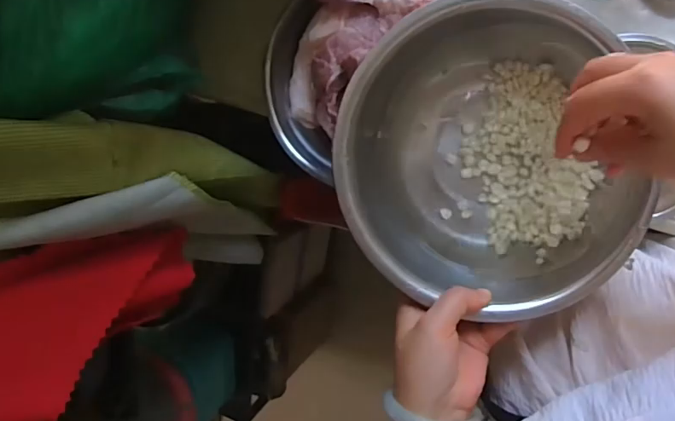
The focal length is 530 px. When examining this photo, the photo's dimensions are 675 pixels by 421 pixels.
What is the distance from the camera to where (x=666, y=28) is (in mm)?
581

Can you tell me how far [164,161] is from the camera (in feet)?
1.564

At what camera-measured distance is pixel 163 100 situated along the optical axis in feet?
1.689

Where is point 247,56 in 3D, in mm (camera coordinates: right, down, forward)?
(-111, -171, 584)

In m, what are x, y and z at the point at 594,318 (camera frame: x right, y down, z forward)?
(0.184, 0.083, 0.346)

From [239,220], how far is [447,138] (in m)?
0.315

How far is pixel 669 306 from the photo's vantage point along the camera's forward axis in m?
0.329

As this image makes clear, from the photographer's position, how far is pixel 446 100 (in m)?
0.400

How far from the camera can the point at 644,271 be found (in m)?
0.366

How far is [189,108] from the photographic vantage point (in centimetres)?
69.2

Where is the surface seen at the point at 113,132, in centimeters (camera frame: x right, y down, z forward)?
(-19.9, -6.0, 42.2)

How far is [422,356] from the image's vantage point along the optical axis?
32.4 cm

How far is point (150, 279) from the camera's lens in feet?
1.652
